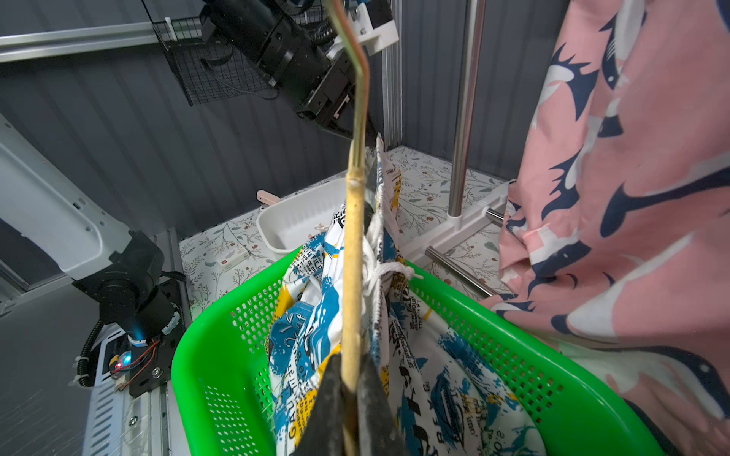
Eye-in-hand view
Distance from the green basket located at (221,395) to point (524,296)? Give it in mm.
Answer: 362 mm
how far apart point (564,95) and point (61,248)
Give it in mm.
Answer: 609 mm
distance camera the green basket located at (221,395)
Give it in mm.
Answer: 270 mm
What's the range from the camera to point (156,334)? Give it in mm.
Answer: 382 mm
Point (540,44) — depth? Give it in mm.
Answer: 501 mm
